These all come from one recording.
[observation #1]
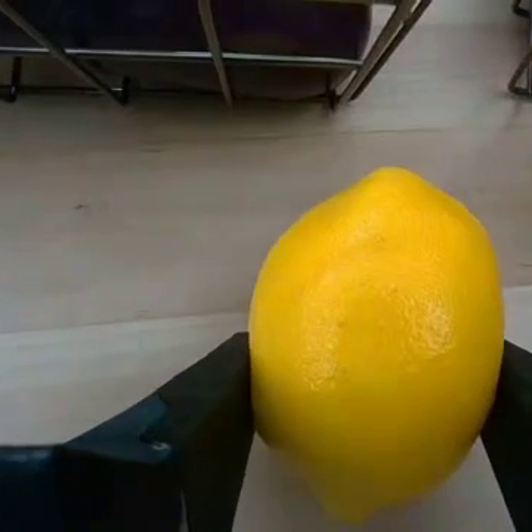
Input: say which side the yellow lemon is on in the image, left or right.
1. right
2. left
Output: 1
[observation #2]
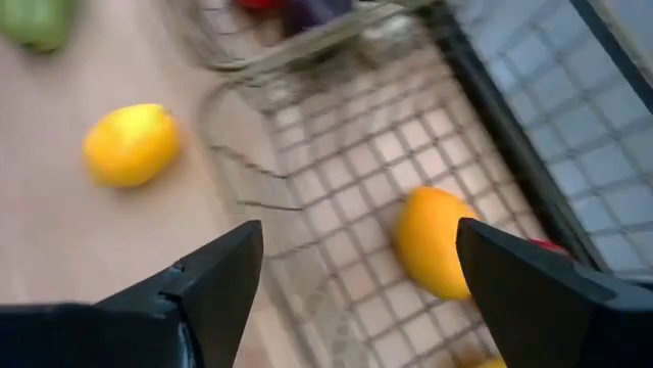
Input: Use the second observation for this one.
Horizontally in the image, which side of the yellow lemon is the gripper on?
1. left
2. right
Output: 2
